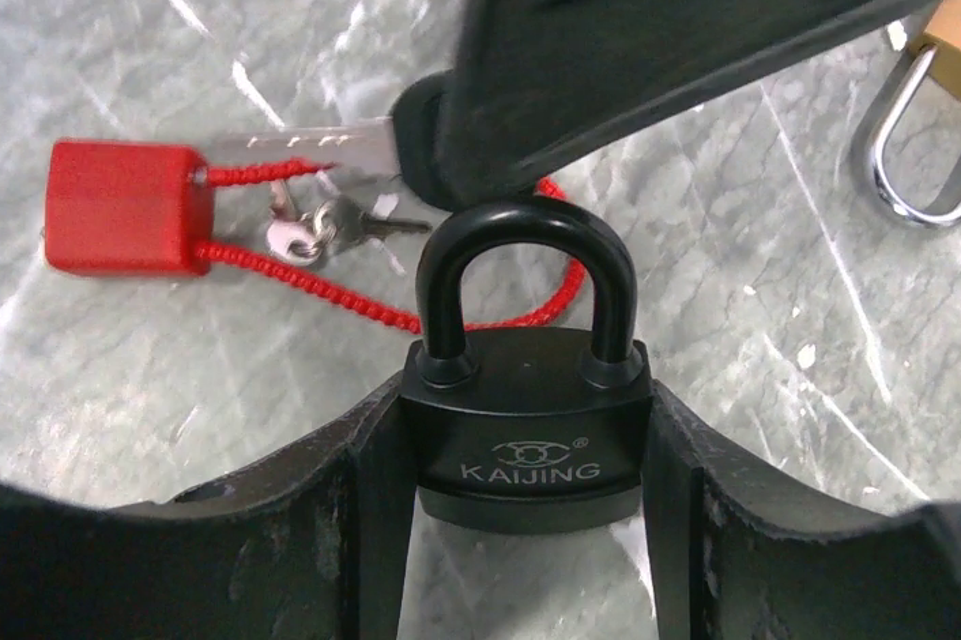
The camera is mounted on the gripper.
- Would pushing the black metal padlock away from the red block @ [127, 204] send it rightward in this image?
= yes
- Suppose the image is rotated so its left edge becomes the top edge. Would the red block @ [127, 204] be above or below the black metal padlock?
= above
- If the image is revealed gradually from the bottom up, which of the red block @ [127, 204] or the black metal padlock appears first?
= the black metal padlock
